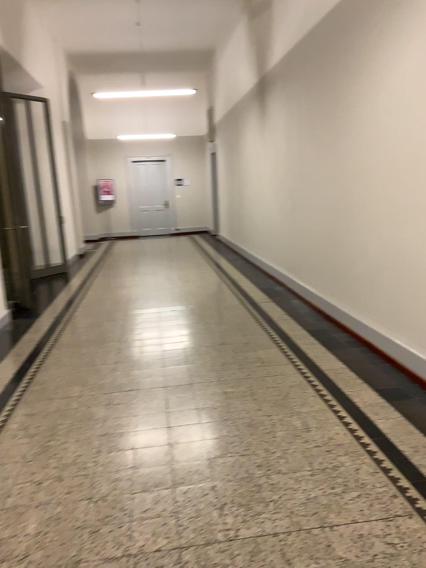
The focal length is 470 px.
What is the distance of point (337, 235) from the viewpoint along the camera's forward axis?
14.4 feet

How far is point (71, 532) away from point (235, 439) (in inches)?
39.8

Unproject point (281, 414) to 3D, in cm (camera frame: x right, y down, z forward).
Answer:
(44, 86, 295)

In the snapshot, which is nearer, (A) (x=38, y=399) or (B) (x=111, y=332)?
(A) (x=38, y=399)

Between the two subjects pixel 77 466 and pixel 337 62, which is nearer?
pixel 77 466

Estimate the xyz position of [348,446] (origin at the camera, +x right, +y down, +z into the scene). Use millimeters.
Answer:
(743, 917, 2566)

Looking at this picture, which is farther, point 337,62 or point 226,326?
point 226,326

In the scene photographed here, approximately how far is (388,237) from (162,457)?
222 centimetres

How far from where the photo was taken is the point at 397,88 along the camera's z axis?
10.5ft

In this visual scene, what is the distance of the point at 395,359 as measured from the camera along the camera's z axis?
352 cm

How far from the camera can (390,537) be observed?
1906 mm

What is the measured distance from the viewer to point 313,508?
2.09 m

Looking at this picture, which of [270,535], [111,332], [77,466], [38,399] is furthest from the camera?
[111,332]

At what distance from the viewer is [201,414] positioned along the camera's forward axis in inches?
118

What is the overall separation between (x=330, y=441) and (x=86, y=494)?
1.32m

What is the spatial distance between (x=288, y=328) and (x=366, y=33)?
2.61 m

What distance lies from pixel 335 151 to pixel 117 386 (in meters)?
2.81

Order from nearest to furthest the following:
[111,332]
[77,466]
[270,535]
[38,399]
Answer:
[270,535] < [77,466] < [38,399] < [111,332]

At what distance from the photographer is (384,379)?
333 cm

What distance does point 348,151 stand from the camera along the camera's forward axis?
403cm

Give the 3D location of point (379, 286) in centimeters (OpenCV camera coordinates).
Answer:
(131, 7, 368)

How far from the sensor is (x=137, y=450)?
8.59ft

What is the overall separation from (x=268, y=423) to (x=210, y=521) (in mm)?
890
